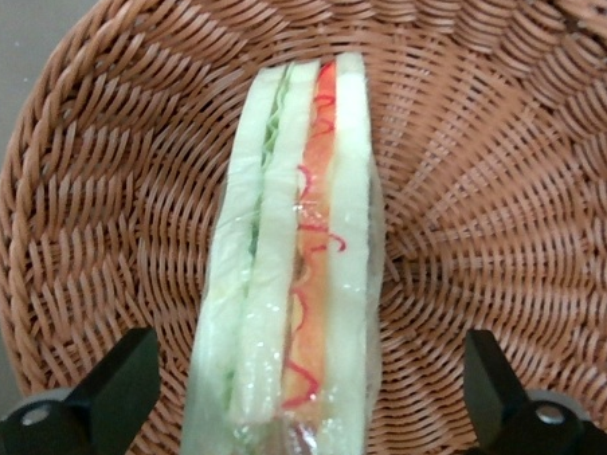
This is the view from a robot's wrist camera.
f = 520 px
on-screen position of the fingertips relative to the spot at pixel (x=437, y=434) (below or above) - above
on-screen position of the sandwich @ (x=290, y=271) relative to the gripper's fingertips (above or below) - above
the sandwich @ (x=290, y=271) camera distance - 15.4 centimeters
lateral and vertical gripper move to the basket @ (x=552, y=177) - right by 10.1 centimeters; up by 3.7 centimeters
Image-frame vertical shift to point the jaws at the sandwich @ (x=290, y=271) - up
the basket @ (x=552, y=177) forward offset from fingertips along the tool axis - 7.6 centimeters
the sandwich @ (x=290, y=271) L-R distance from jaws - left by 0.7 centimeters
